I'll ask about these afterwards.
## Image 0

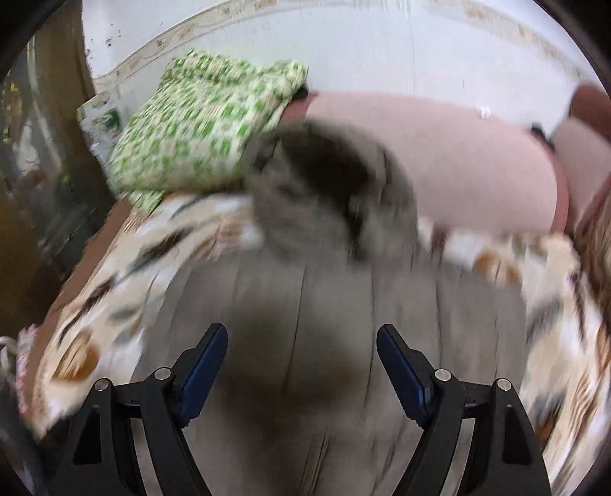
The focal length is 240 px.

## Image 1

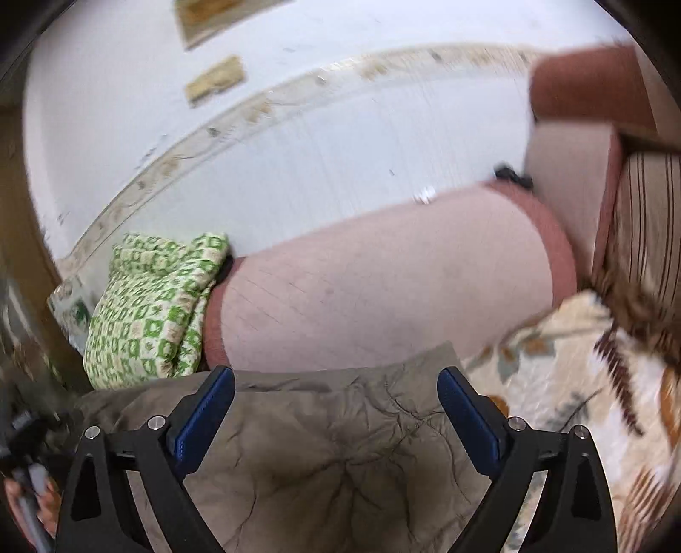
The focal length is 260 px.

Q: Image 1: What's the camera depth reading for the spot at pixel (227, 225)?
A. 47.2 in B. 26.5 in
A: B
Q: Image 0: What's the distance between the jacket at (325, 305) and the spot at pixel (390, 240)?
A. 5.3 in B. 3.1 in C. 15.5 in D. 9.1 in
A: A
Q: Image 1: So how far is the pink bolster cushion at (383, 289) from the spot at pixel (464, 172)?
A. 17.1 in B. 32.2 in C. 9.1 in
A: A
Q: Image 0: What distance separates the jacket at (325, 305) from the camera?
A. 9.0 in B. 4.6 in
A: A
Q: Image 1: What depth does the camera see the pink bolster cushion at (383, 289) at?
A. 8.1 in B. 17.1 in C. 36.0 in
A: B
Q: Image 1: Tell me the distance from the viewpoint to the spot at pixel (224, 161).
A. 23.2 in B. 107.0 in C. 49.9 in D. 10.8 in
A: A
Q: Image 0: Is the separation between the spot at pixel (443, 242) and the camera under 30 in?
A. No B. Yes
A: B
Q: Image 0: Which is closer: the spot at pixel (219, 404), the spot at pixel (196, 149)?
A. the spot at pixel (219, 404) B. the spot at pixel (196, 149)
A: A
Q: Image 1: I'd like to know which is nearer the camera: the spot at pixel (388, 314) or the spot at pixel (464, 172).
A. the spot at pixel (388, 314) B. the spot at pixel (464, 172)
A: A
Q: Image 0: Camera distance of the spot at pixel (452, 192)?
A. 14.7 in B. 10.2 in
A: A
